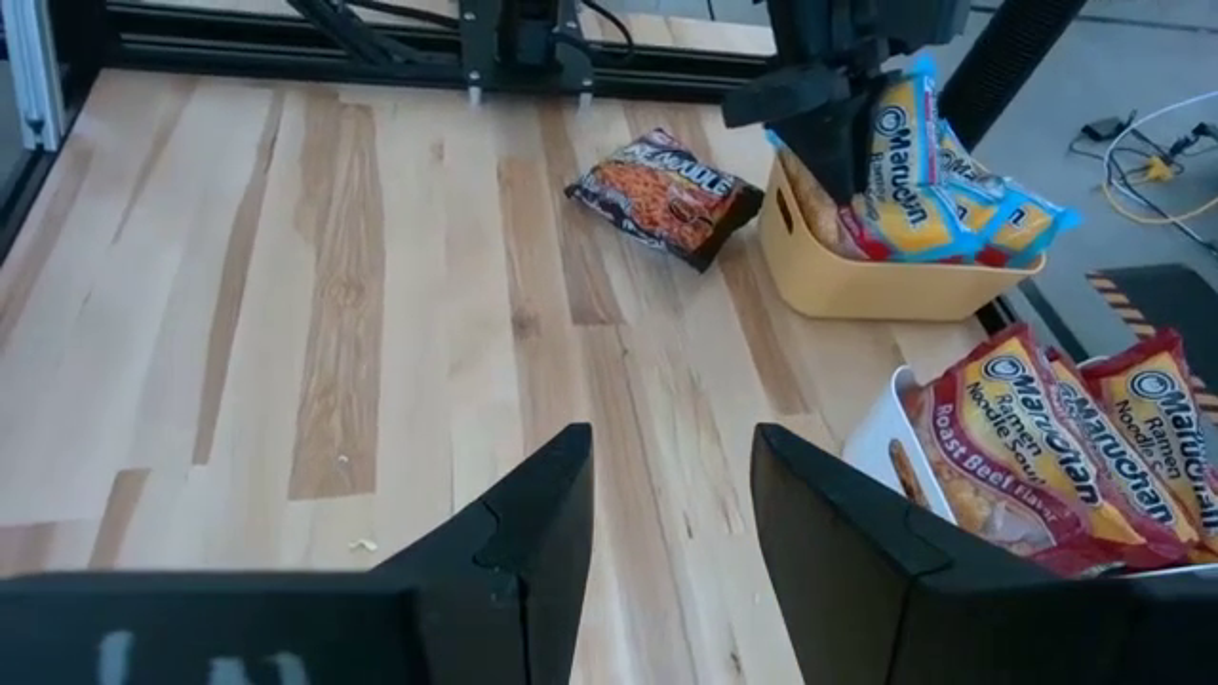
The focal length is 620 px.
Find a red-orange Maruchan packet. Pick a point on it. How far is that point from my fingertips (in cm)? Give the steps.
Where the fingertips would meet: at (675, 451), depth ≈ 10.9 cm
Red-orange Maruchan packet: at (1030, 497), depth ≈ 32.6 cm
Forward = object depth − fingertip depth = 32.6 − 10.9 = 21.7 cm
Right of the fingertips ≈ 21.1 cm
Down from the fingertips ≈ 6.2 cm
Total distance = √(forward² + right² + down²) = √(21.7² + 21.1² + 6.2²) = 30.9 cm
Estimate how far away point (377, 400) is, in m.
0.391
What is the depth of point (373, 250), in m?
0.461
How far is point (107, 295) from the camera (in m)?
0.398
